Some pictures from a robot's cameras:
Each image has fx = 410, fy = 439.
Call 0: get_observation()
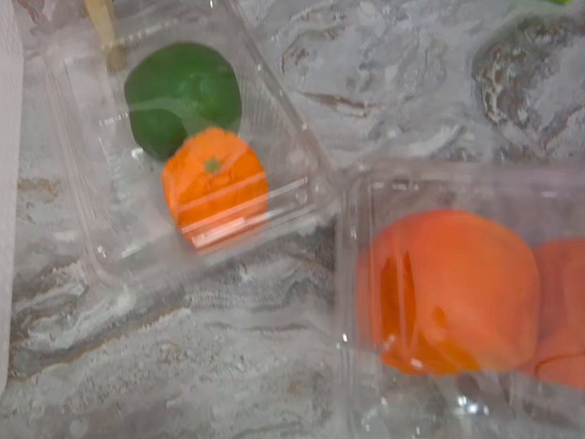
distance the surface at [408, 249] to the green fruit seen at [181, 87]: 15.0 centimeters
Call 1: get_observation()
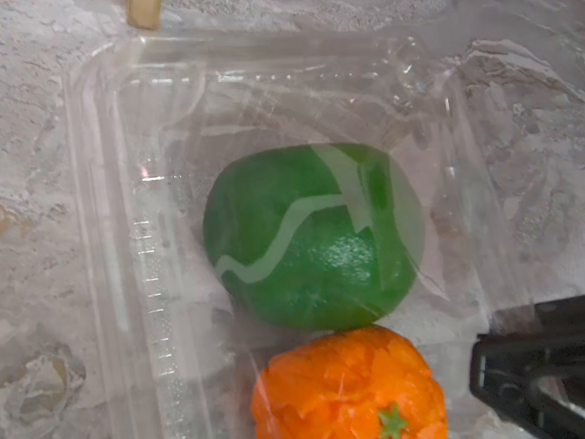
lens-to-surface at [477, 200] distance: 24.5 centimeters
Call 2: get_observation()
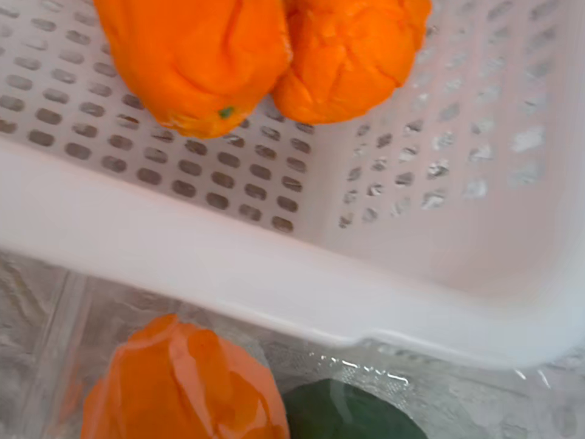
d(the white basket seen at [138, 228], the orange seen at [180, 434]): 5.9 centimeters
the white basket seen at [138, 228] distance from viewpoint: 7.0 centimeters
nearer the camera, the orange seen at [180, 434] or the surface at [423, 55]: the orange seen at [180, 434]
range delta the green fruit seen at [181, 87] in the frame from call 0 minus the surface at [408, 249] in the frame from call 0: 4.1 centimeters
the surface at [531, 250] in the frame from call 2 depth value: 11.2 centimeters
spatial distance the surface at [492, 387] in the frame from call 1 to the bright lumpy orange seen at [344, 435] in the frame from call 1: 4.1 centimeters
